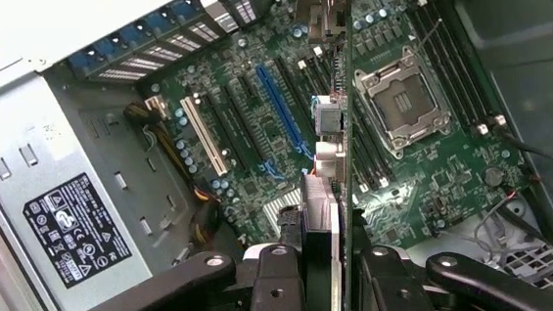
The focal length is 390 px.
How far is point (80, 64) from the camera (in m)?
0.278
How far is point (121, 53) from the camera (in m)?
0.286
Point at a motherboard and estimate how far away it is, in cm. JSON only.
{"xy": [238, 101], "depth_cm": 39.7}
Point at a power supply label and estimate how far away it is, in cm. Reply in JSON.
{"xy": [69, 218], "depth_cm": 25.4}
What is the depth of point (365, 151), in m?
0.399
